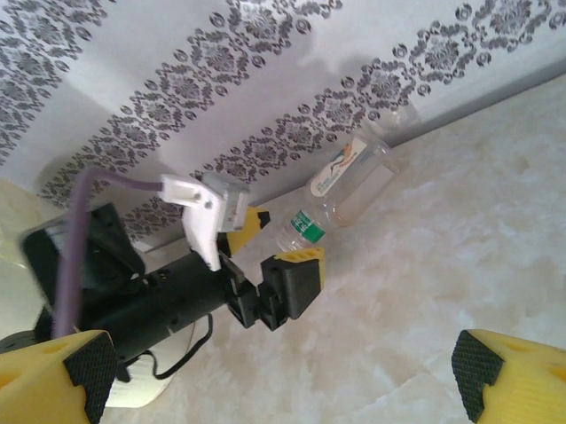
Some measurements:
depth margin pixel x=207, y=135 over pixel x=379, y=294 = 120 millimeters
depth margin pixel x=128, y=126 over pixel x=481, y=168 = 130 millimeters
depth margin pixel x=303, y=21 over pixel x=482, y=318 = 55 millimeters
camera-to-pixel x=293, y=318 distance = 306 millimeters
